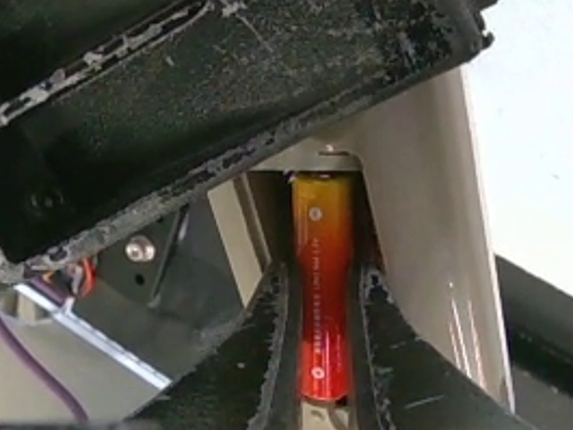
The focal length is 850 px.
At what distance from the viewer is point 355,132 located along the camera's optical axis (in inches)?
5.14

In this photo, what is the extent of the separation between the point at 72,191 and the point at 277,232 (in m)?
0.04

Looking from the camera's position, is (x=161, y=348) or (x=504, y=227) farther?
(x=161, y=348)

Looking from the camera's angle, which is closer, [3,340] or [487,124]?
[487,124]

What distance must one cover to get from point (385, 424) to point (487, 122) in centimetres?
28.0

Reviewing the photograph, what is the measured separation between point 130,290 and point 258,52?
354 mm

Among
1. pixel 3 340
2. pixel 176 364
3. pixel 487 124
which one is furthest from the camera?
pixel 3 340

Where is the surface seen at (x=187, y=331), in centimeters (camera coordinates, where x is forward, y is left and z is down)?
(44.9, 5.1, 6.1)

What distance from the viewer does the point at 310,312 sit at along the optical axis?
0.477ft

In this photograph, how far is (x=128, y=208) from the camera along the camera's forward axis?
0.423ft

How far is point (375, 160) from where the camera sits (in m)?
0.13

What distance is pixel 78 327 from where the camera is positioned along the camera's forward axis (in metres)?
0.49

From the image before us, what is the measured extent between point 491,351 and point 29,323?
408 mm

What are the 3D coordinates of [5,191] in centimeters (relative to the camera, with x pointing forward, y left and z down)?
(13.7, 4.4, -0.4)

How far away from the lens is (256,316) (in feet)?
0.38

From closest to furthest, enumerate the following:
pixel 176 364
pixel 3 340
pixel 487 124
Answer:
pixel 487 124
pixel 176 364
pixel 3 340

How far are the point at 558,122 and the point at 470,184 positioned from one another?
0.21 meters

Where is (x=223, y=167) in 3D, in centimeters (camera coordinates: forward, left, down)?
(12.3, 0.9, -0.7)

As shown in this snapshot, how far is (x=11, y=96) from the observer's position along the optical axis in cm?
13.8

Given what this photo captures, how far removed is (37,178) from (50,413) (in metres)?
0.42

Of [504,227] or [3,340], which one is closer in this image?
[504,227]

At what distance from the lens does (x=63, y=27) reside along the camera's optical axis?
12.8 cm

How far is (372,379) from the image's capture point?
93 millimetres
